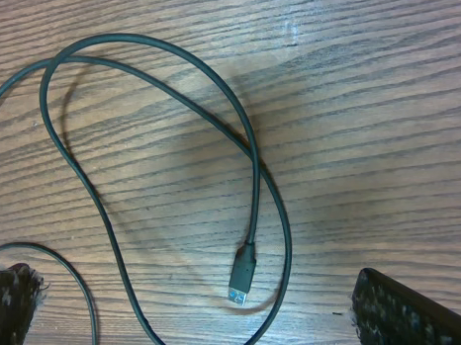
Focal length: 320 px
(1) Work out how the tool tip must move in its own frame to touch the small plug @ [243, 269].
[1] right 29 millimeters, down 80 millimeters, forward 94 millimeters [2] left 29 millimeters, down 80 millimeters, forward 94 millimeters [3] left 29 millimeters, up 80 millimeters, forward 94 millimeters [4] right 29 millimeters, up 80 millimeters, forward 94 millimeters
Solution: 1
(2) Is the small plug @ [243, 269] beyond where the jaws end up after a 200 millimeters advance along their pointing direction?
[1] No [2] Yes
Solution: 1
